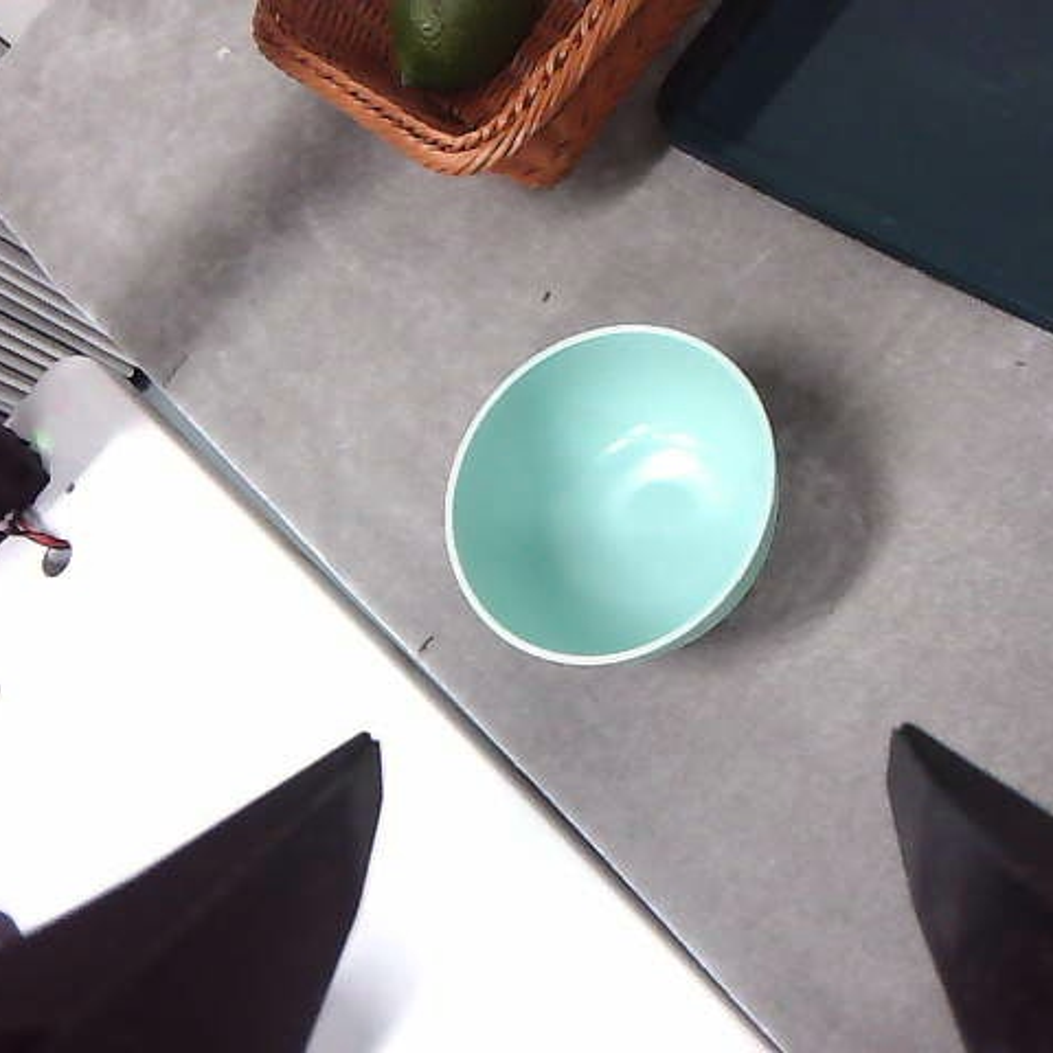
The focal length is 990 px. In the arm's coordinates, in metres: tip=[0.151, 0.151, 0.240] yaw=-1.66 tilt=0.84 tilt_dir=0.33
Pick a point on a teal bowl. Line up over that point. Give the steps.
Teal bowl: at (610, 494)
Spot straight below the gripper: (916, 862)
Gap right in the picture ≈ -0.100 m
Gap up in the picture ≈ 0.136 m
Picture right, in the arm's axes = (cos(yaw), sin(yaw)) = (cos(-1.66), sin(-1.66)) = (-0.089, -0.996)
Picture up, in the arm's axes = (-sin(yaw), cos(yaw)) = (0.996, -0.089)
Move = gap right × picture right + gap up × picture up = -0.100 × (-0.089, -0.996) + 0.136 × (0.996, -0.089) = (0.144, 0.087) m
New position = tip + move = (0.151, 0.151) + (0.144, 0.087) = (0.295, 0.238) m
Distance to move = √(0.144² + 0.087²) = 0.168 m
Lined up before the move (within 0.02 m)? 0.168 ≥ 0.02, so no
